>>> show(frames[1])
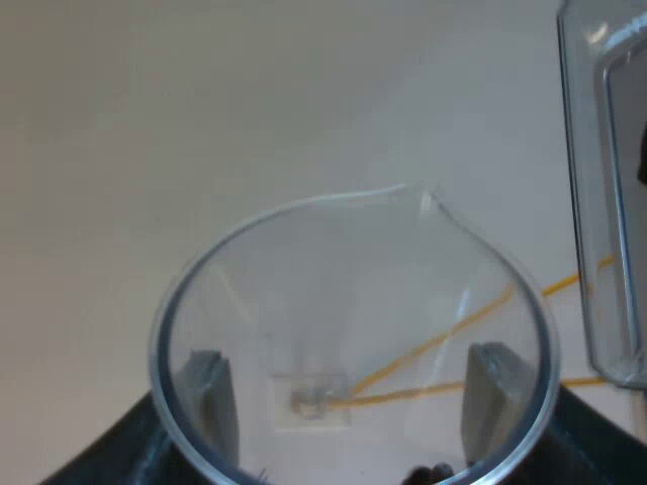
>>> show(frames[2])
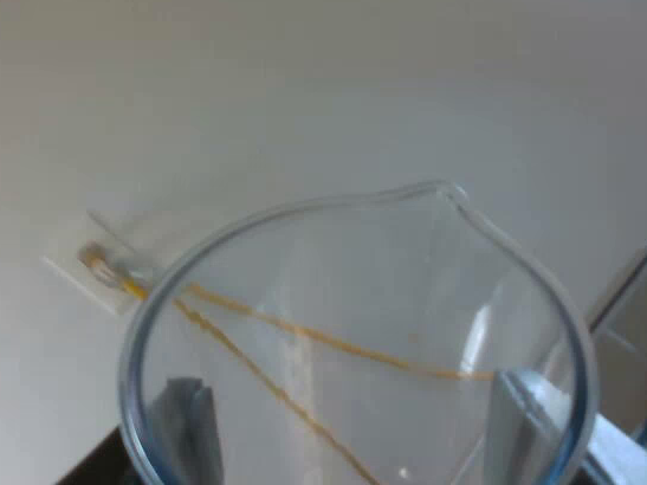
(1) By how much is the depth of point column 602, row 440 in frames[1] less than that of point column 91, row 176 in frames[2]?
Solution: 86 cm.
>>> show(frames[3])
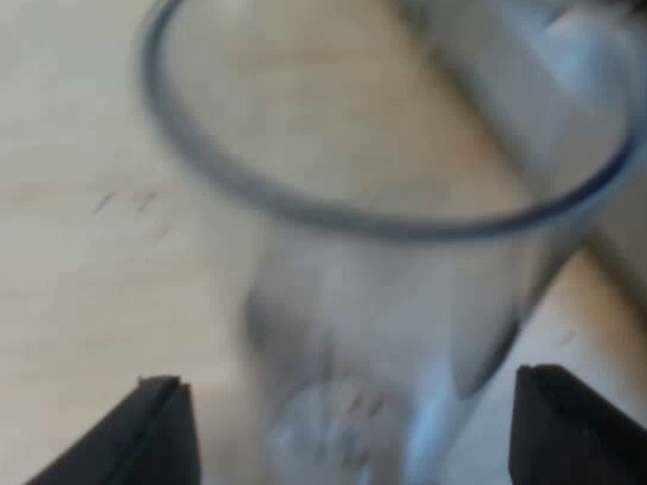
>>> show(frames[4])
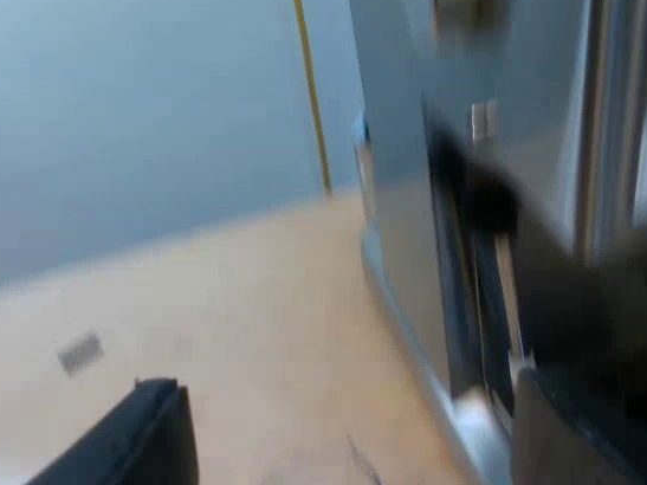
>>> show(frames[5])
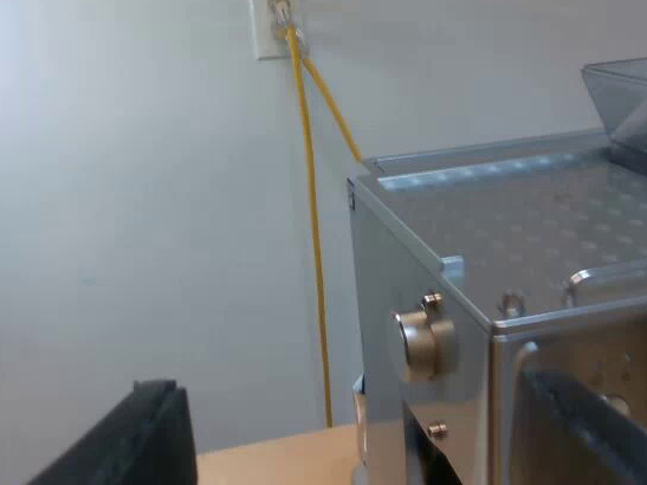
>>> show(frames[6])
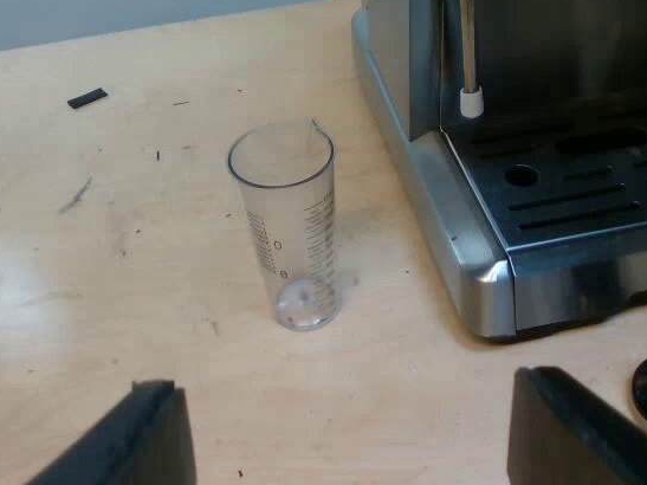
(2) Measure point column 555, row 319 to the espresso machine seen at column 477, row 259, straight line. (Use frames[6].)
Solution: About 6 cm.
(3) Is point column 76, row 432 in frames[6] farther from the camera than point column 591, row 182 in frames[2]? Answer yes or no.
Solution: No.
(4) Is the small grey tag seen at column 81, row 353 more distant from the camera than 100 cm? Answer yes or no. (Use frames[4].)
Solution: No.
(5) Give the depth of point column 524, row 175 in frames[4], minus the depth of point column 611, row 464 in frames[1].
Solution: 15 cm.
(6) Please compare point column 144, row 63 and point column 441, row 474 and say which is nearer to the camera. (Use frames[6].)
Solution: Point column 441, row 474.
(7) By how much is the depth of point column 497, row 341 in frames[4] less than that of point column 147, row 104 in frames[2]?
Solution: 59 cm.
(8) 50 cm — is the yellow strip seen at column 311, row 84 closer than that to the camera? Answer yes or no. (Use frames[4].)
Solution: No.
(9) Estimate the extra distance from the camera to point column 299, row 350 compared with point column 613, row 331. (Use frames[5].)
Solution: About 97 cm.
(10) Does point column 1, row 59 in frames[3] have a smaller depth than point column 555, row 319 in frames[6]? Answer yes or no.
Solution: Yes.
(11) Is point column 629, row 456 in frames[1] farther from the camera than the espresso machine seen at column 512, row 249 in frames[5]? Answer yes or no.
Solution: No.
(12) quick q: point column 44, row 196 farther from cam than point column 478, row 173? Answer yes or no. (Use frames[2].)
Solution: No.
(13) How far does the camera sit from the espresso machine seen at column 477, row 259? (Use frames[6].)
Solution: About 37 cm.
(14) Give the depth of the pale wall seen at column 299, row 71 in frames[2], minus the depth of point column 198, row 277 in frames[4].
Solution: 40 cm.
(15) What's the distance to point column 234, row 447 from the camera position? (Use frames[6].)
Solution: About 37 cm.
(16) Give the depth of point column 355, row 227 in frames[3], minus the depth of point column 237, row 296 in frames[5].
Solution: -98 cm.
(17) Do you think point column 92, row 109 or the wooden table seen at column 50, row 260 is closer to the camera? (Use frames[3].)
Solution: The wooden table seen at column 50, row 260.
